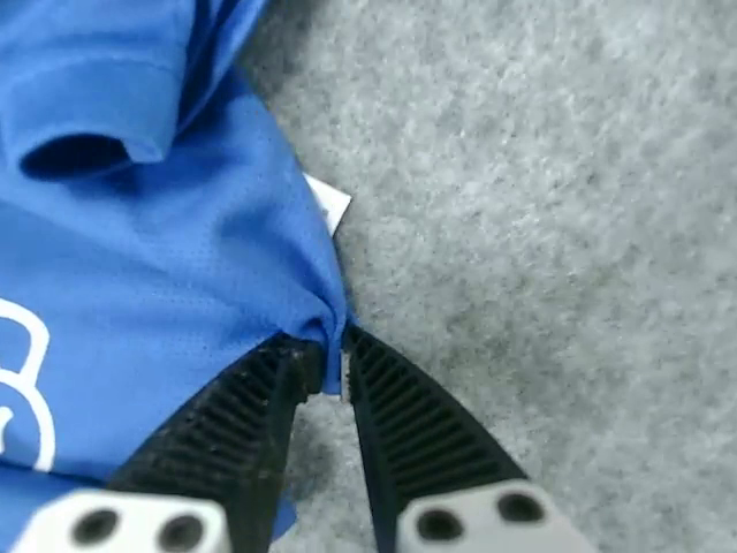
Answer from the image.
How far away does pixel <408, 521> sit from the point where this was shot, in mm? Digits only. 74
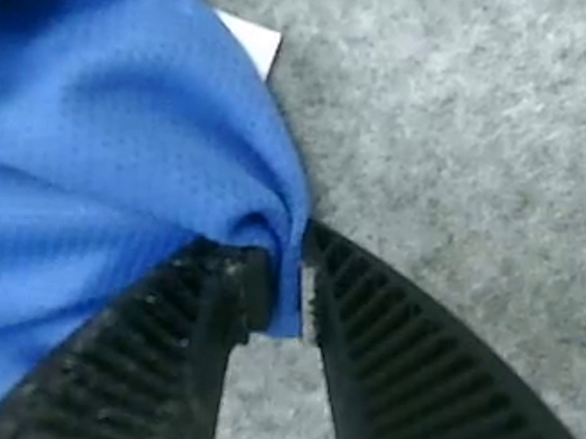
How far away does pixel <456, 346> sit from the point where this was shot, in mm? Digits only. 100
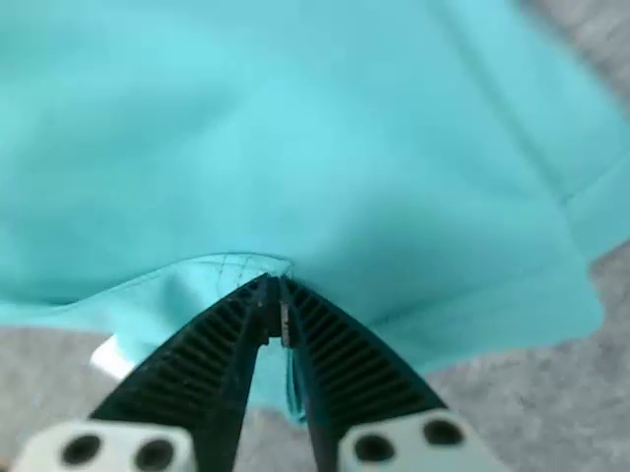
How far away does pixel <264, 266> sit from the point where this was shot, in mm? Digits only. 137
